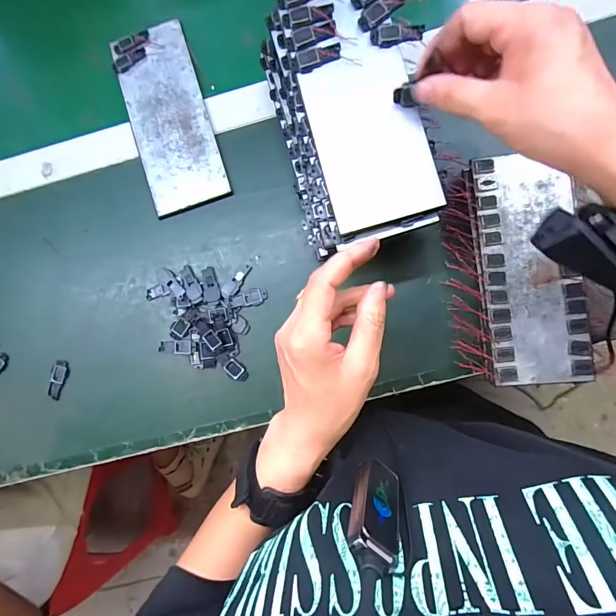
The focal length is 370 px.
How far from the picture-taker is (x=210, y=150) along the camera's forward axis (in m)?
0.383

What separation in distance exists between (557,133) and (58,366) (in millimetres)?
461

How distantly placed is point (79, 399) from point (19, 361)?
0.076 meters

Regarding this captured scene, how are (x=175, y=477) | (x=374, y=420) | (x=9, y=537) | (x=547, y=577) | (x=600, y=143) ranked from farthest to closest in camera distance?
(x=175, y=477)
(x=9, y=537)
(x=374, y=420)
(x=600, y=143)
(x=547, y=577)

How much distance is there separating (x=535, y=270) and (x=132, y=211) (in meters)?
0.389

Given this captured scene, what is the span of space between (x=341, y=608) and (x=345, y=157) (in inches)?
11.14

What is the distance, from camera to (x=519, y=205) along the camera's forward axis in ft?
1.077

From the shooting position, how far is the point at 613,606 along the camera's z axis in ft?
0.512

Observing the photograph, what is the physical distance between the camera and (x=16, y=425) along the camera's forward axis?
384 millimetres

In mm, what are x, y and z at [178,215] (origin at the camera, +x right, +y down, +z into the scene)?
(-135, -96, 388)

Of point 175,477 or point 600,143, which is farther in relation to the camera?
point 175,477

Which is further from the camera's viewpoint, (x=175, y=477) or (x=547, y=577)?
(x=175, y=477)

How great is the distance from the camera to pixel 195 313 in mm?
373

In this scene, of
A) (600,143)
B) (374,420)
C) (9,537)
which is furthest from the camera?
(9,537)

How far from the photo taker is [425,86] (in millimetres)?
253

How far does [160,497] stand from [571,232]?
104.4 cm

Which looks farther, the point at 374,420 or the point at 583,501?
the point at 374,420

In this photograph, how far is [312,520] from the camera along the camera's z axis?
22.9 centimetres

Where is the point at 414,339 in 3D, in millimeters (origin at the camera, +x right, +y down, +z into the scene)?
(104, 31, 363)

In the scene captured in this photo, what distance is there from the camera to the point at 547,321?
0.320 m

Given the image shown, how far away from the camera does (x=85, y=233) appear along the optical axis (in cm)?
39.0

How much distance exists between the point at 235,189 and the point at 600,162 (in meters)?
0.297

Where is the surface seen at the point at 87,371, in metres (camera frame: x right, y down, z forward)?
(-0.228, 0.066, 0.386)
